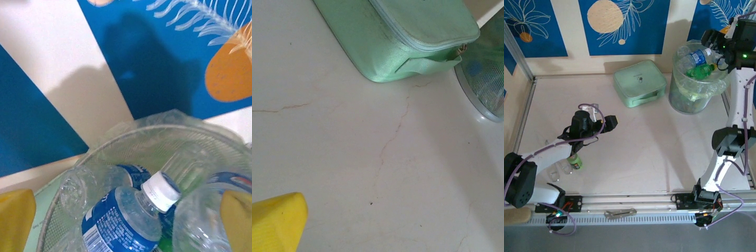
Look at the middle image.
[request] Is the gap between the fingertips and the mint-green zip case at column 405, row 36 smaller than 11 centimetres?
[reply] no
